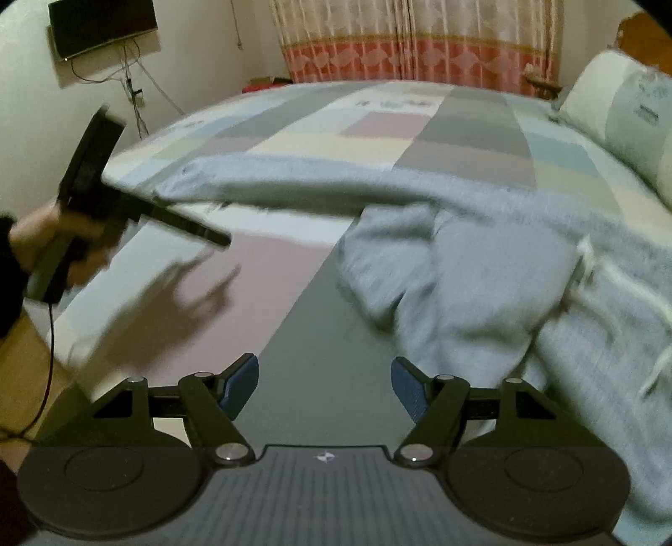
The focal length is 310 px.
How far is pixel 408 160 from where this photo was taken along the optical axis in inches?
19.20

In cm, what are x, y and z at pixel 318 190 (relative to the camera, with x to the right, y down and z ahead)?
(-1.3, -12.6, 39.3)

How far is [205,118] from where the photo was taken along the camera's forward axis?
1066mm

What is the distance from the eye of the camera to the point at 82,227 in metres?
0.191

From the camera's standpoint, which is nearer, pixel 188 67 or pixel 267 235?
pixel 267 235

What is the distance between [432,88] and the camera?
1064 mm

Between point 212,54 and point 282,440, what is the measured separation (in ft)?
8.816

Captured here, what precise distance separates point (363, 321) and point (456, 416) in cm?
19.8

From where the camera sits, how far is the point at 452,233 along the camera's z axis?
0.756ft

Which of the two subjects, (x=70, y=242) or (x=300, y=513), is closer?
(x=300, y=513)

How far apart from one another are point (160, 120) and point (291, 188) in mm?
1961

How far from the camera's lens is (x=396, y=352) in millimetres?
241

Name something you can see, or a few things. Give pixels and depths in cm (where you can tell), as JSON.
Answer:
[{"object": "dark flat screen", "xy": [103, 25]}, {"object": "red-and-cream patterned curtain", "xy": [412, 42], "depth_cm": 175.7}]

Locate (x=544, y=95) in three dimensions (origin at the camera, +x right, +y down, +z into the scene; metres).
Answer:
(1.479, -1.321, 1.482)

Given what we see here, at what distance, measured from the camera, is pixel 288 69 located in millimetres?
2342

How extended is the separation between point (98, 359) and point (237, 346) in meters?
0.174

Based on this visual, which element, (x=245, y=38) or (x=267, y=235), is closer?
(x=267, y=235)

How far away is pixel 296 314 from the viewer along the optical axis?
282mm
